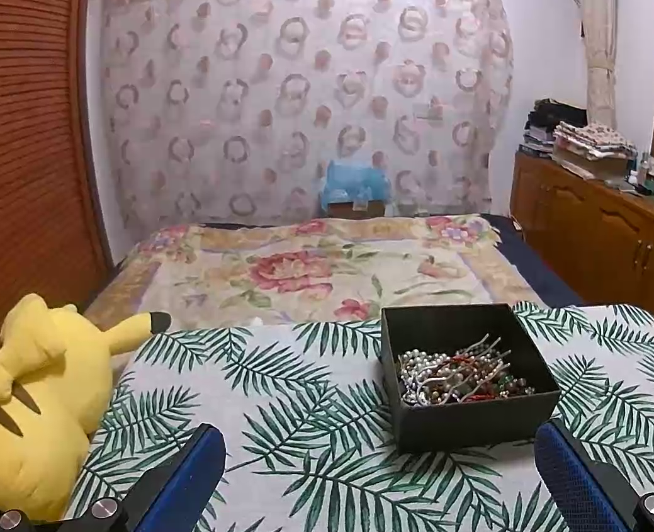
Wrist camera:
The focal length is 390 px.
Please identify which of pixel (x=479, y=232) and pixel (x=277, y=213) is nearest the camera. pixel (x=479, y=232)
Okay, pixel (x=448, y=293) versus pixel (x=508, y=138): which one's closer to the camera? pixel (x=448, y=293)
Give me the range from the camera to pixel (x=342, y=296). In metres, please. 1.05m
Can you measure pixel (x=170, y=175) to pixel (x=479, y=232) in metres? 1.66m
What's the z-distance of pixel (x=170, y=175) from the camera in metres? 2.05m
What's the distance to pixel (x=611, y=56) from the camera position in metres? 1.48m
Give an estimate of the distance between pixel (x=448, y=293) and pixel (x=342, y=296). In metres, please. 0.29m
